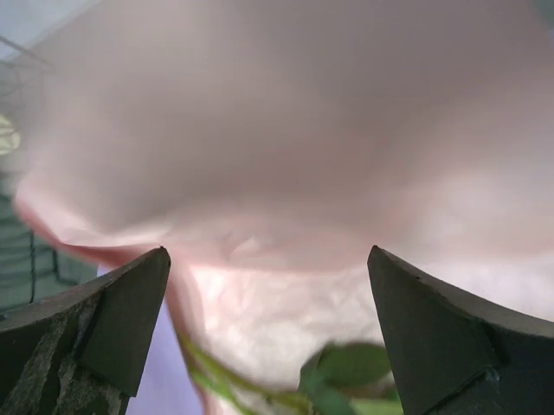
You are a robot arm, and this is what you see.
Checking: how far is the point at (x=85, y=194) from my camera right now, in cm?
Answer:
Close to 37.3 cm.
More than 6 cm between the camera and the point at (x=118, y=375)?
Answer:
yes
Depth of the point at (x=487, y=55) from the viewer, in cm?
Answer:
Close to 22.6 cm.
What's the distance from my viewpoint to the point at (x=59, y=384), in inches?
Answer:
2.9 in.
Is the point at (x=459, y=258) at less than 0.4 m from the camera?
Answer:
yes
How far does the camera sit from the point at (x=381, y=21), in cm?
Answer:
It's about 25.9 cm away.
